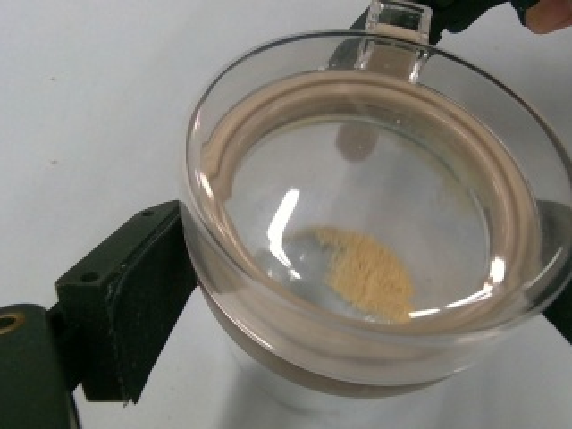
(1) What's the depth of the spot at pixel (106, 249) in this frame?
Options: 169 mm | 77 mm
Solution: 77 mm
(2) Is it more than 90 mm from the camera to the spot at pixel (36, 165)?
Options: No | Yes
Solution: Yes
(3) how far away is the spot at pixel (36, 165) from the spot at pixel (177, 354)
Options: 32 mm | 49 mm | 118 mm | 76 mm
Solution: 118 mm
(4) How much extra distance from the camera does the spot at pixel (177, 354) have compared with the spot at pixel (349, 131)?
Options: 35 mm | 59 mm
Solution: 59 mm
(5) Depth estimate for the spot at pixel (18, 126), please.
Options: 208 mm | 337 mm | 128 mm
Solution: 208 mm
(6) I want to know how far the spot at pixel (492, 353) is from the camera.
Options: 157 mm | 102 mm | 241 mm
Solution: 157 mm
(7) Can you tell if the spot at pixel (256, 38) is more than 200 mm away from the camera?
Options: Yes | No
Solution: Yes
